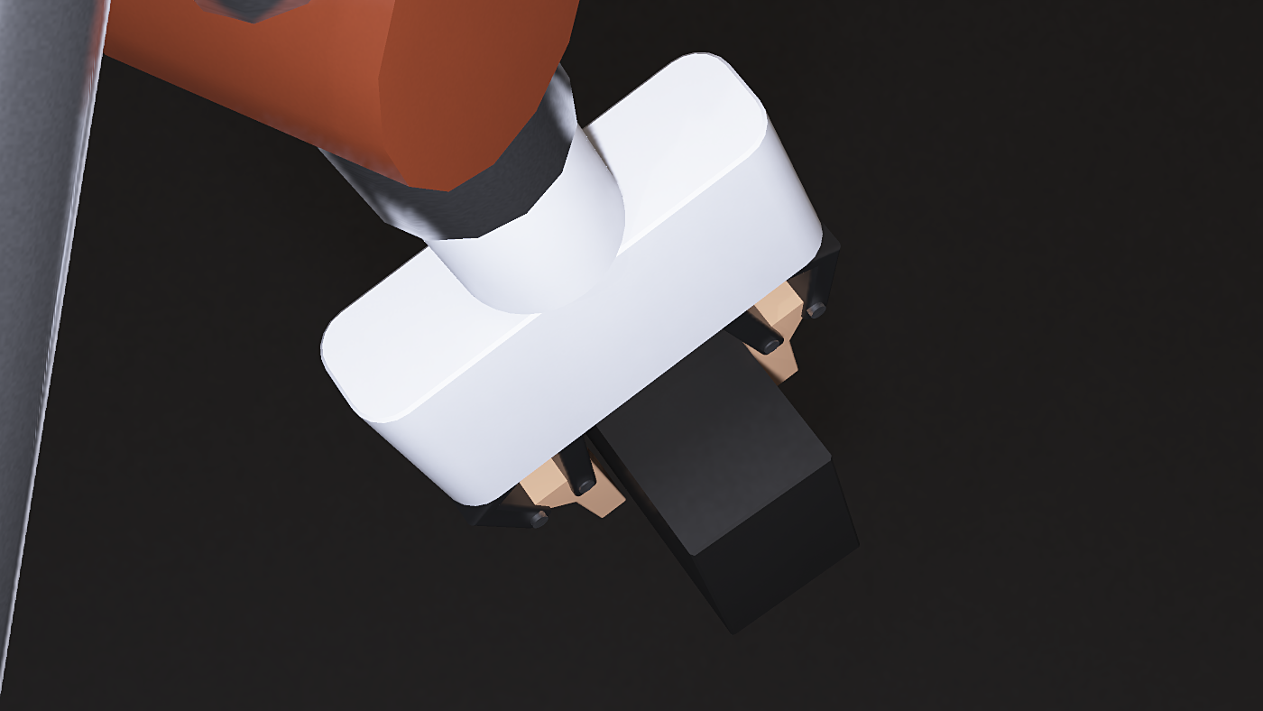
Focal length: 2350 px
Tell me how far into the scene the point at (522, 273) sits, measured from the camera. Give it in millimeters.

Roughly 494 mm.

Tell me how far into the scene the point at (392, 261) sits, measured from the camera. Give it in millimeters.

Roughly 1299 mm.

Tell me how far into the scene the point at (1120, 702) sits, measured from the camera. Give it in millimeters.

Roughly 1061 mm.

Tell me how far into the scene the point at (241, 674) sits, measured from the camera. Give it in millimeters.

Roughly 994 mm.

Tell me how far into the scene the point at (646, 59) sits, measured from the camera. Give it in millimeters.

Roughly 1566 mm.

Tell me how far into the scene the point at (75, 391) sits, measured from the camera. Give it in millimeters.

Roughly 1152 mm.

